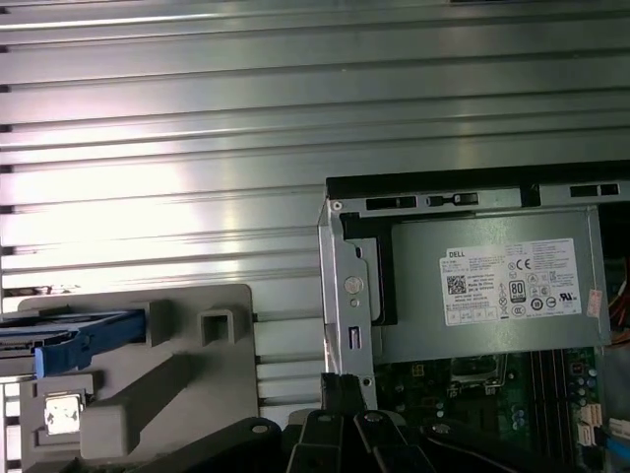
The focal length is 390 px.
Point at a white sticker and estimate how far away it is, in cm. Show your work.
Position in the image: (526, 280)
Edge pixels: (441, 288), (577, 275)
Apparent span = √((577 - 441)² + (288 - 275)²) = 137 px
True span ≈ 7.8 cm
Depth = focal length × true span / apparent span = 390 × 7.8 / 137 = 22.2 cm
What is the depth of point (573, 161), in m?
0.382
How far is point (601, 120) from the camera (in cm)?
38.5
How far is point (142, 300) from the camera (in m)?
0.362
